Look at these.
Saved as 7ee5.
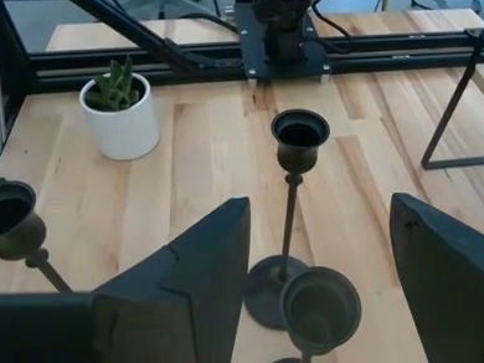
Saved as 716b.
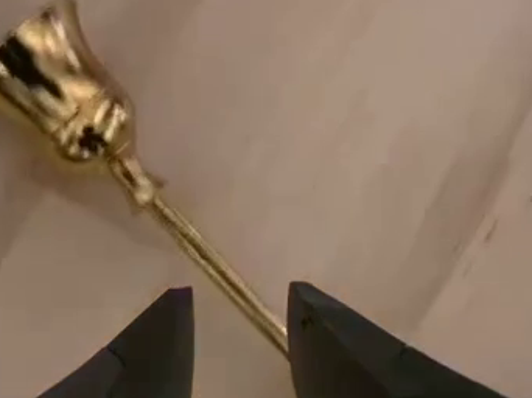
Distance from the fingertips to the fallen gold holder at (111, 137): five centimetres.
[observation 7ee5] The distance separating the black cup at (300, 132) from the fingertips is thirteen centimetres.
